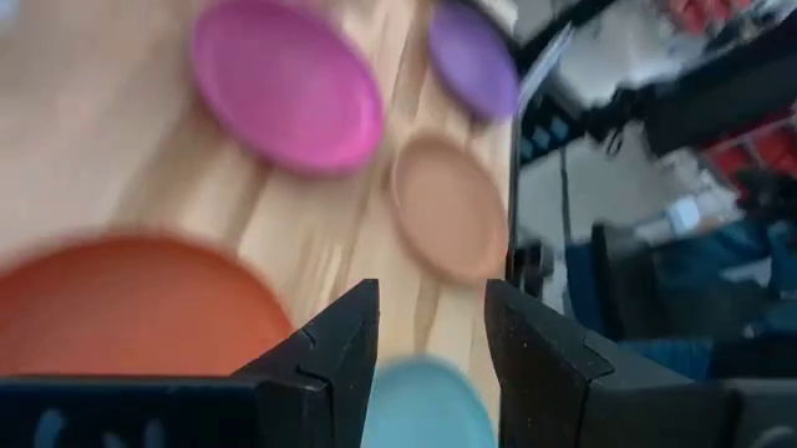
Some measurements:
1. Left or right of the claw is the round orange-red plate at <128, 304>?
Left, judging by the image.
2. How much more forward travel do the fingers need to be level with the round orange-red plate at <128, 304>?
That'd be 12.9 cm.
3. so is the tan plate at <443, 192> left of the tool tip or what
no
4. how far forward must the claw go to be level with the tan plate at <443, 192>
Around 39.2 cm to go.
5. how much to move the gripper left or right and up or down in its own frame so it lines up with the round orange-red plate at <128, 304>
It's 18.7 cm to the left and 8.0 cm down in the gripper's frame.
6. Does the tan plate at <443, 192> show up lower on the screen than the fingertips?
No.
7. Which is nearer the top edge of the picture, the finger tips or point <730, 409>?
The finger tips are closer to the top edge than point <730, 409>.
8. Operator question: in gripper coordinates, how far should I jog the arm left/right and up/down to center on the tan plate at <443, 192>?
In the gripper's own frame, pointing the fingers straight at the tan plate at <443, 192> calls for a shift of 4.2 cm to the right and 7.5 cm down.
